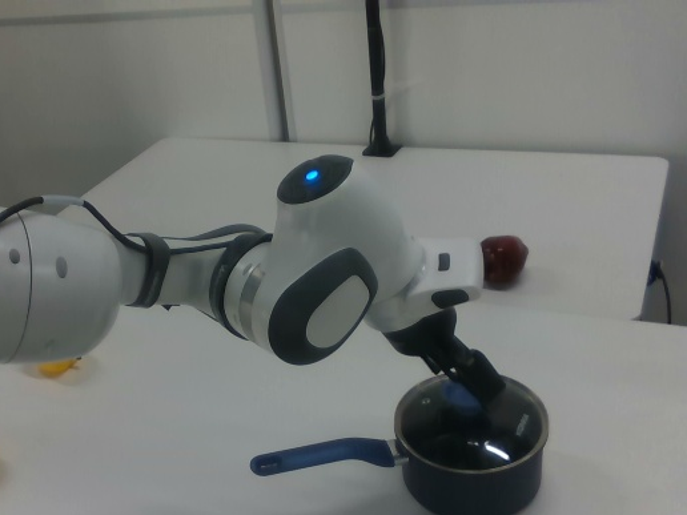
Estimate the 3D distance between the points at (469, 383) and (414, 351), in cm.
7.4
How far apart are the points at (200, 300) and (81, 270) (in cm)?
22.0
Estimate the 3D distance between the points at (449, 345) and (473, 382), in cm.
4.3
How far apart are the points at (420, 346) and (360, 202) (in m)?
0.188
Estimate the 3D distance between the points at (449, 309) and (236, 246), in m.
0.221
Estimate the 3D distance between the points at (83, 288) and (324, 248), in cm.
21.9
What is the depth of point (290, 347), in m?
0.685
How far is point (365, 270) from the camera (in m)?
0.694
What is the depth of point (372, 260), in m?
0.704
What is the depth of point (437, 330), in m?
0.788
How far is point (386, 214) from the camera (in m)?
0.699
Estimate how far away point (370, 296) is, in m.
0.699
